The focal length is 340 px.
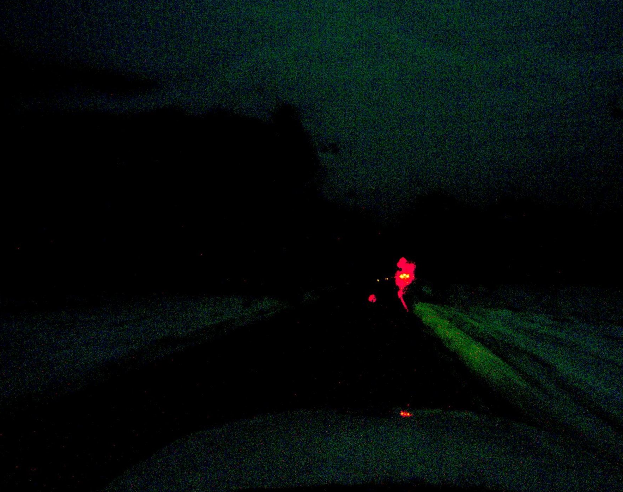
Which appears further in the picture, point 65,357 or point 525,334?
point 65,357

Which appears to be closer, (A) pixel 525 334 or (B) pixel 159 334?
(A) pixel 525 334

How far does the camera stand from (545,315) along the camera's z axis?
13.2 metres

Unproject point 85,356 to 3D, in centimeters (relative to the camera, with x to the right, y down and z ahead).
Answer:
(-651, 330, 1093)

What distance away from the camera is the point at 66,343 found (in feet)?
43.3

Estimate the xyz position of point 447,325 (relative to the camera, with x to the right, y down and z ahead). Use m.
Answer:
(4.21, 2.41, 9.73)

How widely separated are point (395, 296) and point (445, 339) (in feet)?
56.7

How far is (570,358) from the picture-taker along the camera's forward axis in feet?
21.7

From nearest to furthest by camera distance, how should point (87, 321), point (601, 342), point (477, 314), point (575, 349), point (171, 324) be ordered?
point (575, 349) → point (601, 342) → point (477, 314) → point (171, 324) → point (87, 321)

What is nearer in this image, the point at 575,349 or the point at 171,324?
the point at 575,349

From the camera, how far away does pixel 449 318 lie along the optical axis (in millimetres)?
11324

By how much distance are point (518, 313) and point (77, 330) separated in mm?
19622

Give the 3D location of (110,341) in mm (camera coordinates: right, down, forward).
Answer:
(-7043, 3501, 13237)

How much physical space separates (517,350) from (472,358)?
2.14 m

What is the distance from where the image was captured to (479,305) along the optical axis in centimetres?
1810

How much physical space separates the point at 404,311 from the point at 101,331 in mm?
13103

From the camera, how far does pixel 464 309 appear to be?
1670 centimetres

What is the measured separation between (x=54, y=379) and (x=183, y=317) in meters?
11.7

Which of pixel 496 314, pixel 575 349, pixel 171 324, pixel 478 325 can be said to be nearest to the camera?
pixel 575 349

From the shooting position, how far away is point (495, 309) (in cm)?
1558

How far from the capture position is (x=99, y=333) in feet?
50.9

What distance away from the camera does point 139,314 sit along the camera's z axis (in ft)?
73.2

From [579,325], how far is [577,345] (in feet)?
12.9
